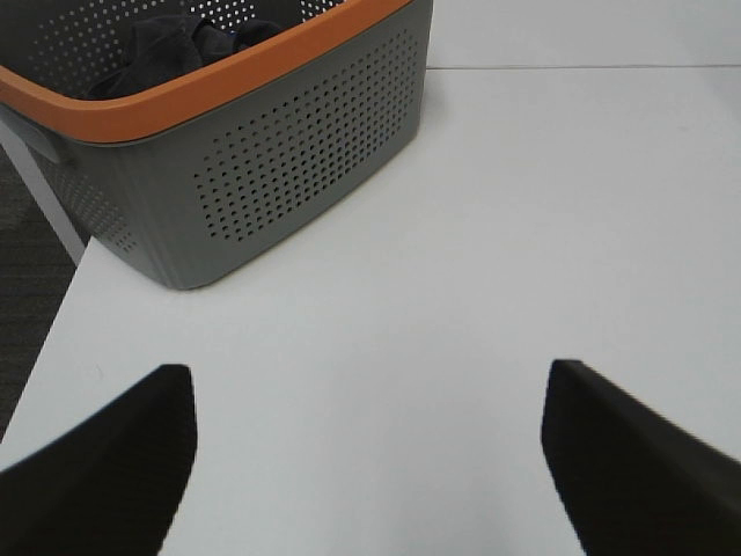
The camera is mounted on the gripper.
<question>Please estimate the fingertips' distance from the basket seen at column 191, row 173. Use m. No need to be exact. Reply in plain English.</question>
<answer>roughly 0.31 m</answer>
